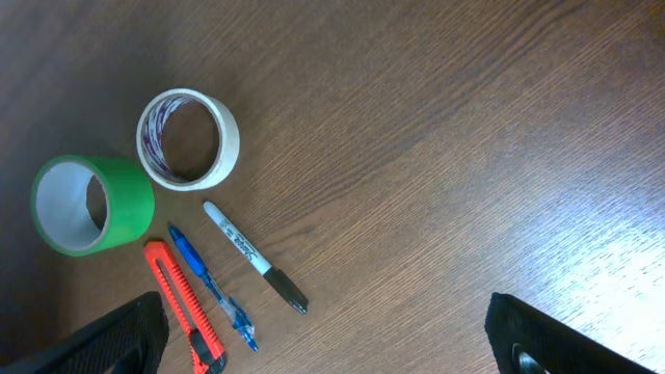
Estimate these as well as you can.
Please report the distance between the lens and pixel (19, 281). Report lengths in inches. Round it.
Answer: 15 in
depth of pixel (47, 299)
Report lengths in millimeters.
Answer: 368 mm
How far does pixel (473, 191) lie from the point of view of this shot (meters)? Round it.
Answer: 0.27 m
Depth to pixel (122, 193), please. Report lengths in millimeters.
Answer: 296 mm
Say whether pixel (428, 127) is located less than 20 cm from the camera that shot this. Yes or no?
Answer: No
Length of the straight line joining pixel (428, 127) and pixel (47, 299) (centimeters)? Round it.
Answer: 44 cm
